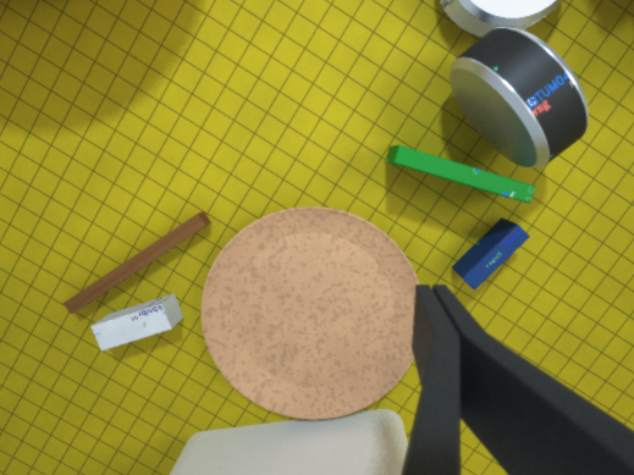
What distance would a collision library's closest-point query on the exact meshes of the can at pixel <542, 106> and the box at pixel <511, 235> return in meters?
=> 0.039
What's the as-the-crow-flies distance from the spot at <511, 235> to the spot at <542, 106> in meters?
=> 0.097
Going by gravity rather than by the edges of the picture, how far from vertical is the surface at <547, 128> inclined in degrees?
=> 66
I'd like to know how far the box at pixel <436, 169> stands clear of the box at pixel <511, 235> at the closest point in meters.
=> 0.017
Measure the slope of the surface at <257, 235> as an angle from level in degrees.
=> 26
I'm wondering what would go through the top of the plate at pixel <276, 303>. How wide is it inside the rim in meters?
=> 0.164
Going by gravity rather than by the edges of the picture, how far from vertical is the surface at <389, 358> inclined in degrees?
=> 66
